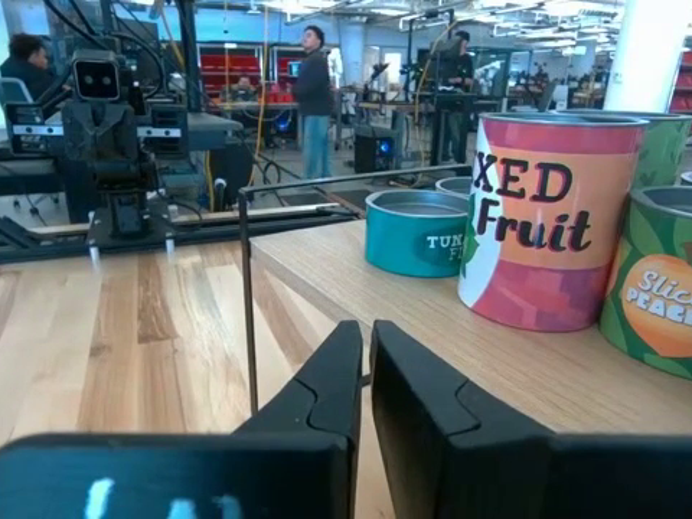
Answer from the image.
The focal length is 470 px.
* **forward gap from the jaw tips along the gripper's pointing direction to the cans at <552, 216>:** 2.9 inches.
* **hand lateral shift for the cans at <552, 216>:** Right 3.0 inches.
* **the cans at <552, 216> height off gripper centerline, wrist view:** Up 0.4 inches.
